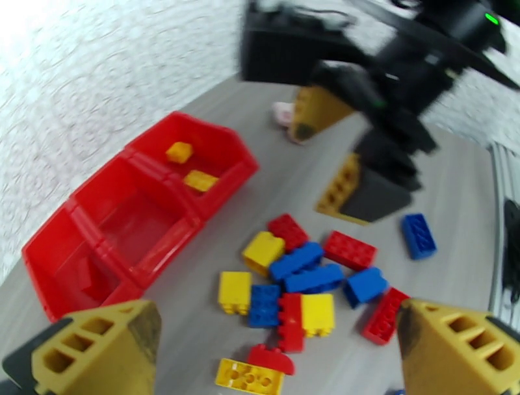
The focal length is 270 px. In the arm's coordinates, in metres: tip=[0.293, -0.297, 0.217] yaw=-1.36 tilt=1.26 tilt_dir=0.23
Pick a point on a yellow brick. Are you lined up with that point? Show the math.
Yellow brick: pixel (266, 247)
Spot straight below the gripper: (280, 369)
Gap right in the picture ≈ -0.015 m
Gap up in the picture ≈ 0.142 m
Picture right, in the arm's axes = (cos(yaw), sin(yaw)) = (cos(-1.36), sin(-1.36)) = (0.209, -0.978)
Picture up, in the arm's axes = (-sin(yaw), cos(yaw)) = (0.978, 0.209)
Move = gap right * picture right + gap up * picture up = -0.015 * (0.209, -0.978) + 0.142 * (0.978, 0.209) = (0.136, 0.044) m
Goal = tip + move = (0.293, -0.297) + (0.136, 0.044) = (0.429, -0.253) m
Distance to move = sqrt(0.136^2 + 0.044^2) = 0.143 m
Lined up (within 0.02 m)? 0.143 >= 0.02, so no
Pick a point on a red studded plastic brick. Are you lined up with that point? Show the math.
Red studded plastic brick: pixel (345, 250)
Spot straight below the gripper: (280, 369)
Gap right in the picture ≈ 0.081 m
Gap up in the picture ≈ 0.140 m
Picture right, in the arm's axes = (cos(yaw), sin(yaw)) = (cos(-1.36), sin(-1.36)) = (0.209, -0.978)
Picture up, in the arm's axes = (-sin(yaw), cos(yaw)) = (0.978, 0.209)
Move = gap right * picture right + gap up * picture up = 0.081 * (0.209, -0.978) + 0.140 * (0.978, 0.209) = (0.154, -0.050) m
Goal = tip + move = (0.293, -0.297) + (0.154, -0.050) = (0.447, -0.347) m
Distance to move = sqrt(0.154^2 + (-0.050)^2) = 0.162 m
Lined up (within 0.02 m)? 0.162 >= 0.02, so no
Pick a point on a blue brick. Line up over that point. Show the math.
Blue brick: pixel (421, 245)
Spot straight below the gripper: (280, 369)
Gap right in the picture ≈ 0.189 m
Gap up in the picture ≈ 0.137 m
Picture right, in the arm's axes = (cos(yaw), sin(yaw)) = (cos(-1.36), sin(-1.36)) = (0.209, -0.978)
Picture up, in the arm's axes = (-sin(yaw), cos(yaw)) = (0.978, 0.209)
Move = gap right * picture right + gap up * picture up = 0.189 * (0.209, -0.978) + 0.137 * (0.978, 0.209) = (0.173, -0.156) m
Goal = tip + move = (0.293, -0.297) + (0.173, -0.156) = (0.466, -0.453) m
Distance to move = sqrt(0.173^2 + (-0.156)^2) = 0.233 m
Lined up already (within 0.02 m)? 0.233 >= 0.02, so no
